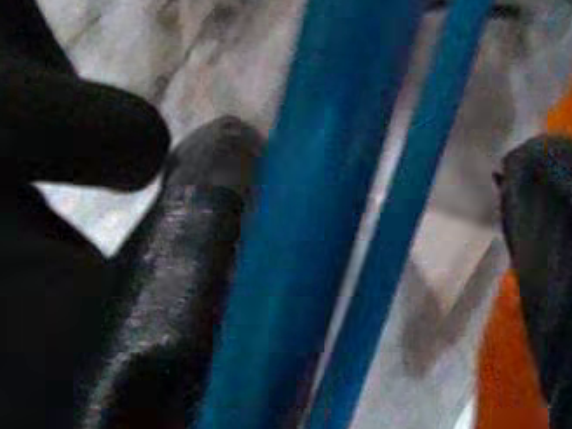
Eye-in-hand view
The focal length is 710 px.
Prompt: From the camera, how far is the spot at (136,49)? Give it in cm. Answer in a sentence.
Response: The camera sees the spot at (136,49) at a depth of 82.4 centimetres.

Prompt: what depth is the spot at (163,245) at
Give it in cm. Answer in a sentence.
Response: The z-distance from the camera to the spot at (163,245) is 7.2 centimetres.

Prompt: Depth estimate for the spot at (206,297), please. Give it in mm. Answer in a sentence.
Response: The range from the camera to the spot at (206,297) is 69 millimetres.

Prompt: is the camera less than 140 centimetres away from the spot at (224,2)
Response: yep

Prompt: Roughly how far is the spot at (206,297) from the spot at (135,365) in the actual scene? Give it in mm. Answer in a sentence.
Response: The spot at (135,365) lies at a distance from the spot at (206,297) of about 9 millimetres.

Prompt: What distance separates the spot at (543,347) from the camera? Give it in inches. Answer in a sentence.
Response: From the lens, the spot at (543,347) is about 3.3 inches away.

